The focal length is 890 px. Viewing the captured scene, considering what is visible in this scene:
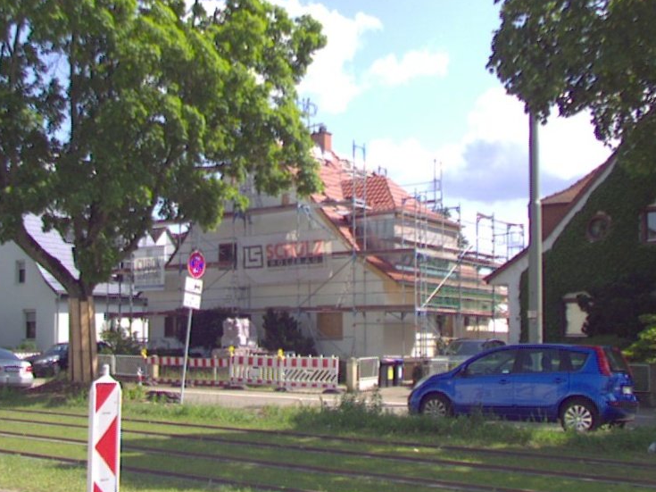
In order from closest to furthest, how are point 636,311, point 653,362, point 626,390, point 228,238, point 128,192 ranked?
1. point 626,390
2. point 128,192
3. point 653,362
4. point 636,311
5. point 228,238

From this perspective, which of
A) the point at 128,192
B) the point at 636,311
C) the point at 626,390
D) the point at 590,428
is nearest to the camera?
the point at 590,428

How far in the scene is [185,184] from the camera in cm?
2564

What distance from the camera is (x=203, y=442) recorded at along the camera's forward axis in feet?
43.6

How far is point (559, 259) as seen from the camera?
96.9 ft

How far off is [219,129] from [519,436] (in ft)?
41.9

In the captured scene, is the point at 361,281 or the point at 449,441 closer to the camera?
the point at 449,441

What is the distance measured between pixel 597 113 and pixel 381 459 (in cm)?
940

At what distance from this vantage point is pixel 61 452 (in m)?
12.0

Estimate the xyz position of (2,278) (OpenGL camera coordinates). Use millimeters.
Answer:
(-17734, -1689, -47073)

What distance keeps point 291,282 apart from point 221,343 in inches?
140

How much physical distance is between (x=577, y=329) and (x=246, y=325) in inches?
453

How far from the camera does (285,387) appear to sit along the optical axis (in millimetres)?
27789

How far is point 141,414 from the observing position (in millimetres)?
18195

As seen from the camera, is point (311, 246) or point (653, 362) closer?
point (653, 362)

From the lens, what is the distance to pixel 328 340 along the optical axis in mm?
34518

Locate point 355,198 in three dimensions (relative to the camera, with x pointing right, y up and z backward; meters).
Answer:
(0.97, 1.69, -33.59)

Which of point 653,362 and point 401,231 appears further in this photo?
point 401,231

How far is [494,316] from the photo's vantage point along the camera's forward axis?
37.1 meters

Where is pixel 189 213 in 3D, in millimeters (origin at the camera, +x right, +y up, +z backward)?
(-3920, 863, -24972)

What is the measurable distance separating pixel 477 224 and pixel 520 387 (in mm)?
22752

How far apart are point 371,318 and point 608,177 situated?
960 centimetres

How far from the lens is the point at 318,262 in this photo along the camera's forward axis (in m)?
34.2
